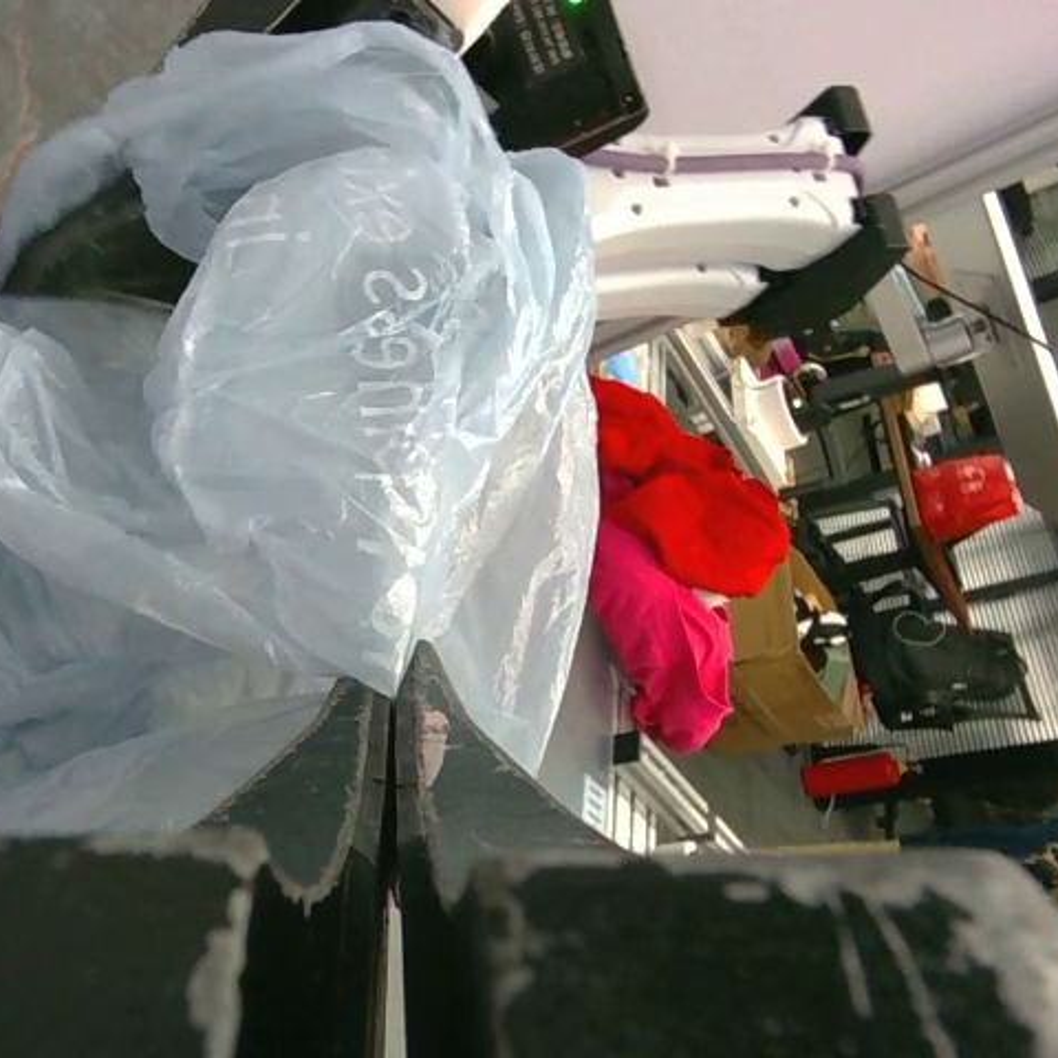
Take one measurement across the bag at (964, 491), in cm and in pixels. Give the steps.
Actual size ≈ 22.5 cm
Opposite edges: (955, 460), (976, 529)
Apparent size = √((976 − 955)² + (529 − 460)²) = 72 px
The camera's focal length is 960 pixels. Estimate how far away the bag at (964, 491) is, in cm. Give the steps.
Distance = focal length × actual size ÷ apparent size = 960 × 22.5 ÷ 72 = 300.0 cm
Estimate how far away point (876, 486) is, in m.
3.327
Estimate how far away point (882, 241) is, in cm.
48.1
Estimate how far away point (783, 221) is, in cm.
46.0
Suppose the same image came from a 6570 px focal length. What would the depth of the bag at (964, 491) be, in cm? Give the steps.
Distance = focal length × actual size ÷ apparent size = 6570 × 22.5 ÷ 72 = 2053.1 cm
